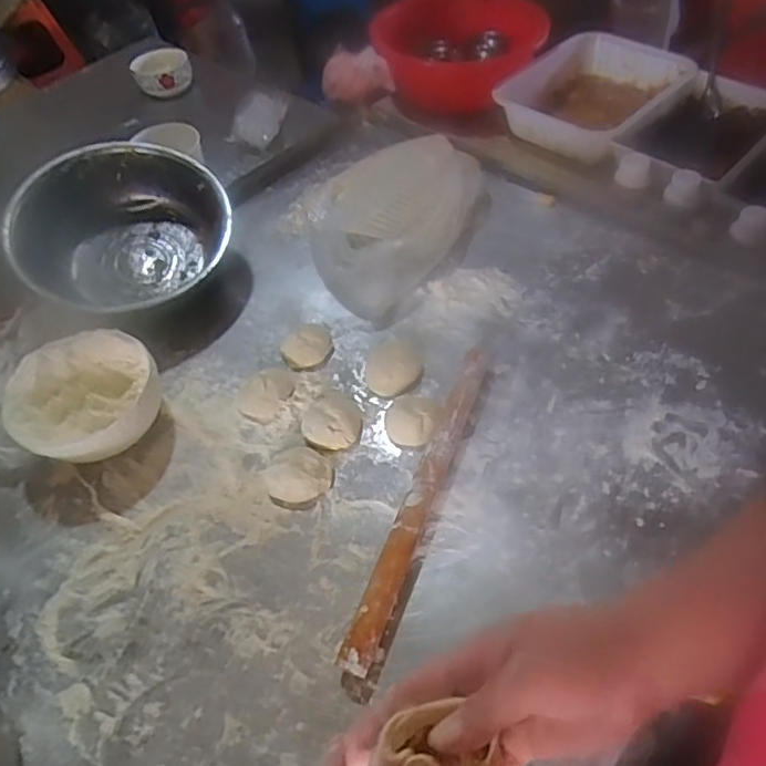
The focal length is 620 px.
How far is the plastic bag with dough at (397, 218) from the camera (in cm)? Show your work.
Opposite edges: (328, 292), (471, 156)
Actual size ≈ 29.4 cm
Size in the image = sqrt((471 - 328)^2 + (292 - 156)^2) = 197 px
Distance from the camera = focal length * actual size / size in the image = 620 * 29.4 / 197 = 92.5 cm
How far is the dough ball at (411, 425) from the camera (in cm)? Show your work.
Opposite edges: (410, 393), (411, 449)
Actual size ≈ 6.5 cm
Size in the image = sqrt((411 - 410)^2 + (449 - 393)^2) = 56 px
Distance from the camera = focal length * actual size / size in the image = 620 * 6.5 / 56 = 72.0 cm
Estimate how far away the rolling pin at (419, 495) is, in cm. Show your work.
Opposite edges: (486, 353), (352, 674)
Actual size ≈ 36.7 cm
Size in the image = sqrt((486 - 352)^2 + (674 - 353)^2) = 348 px
Distance from the camera = focal length * actual size / size in the image = 620 * 36.7 / 348 = 65.4 cm
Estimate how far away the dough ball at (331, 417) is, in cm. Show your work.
Opposite edges: (299, 421), (362, 421)
Actual size ≈ 7.4 cm
Size in the image = 362 - 299 = 63 px
Distance from the camera = focal length * actual size / size in the image = 620 * 7.4 / 63 = 72.8 cm
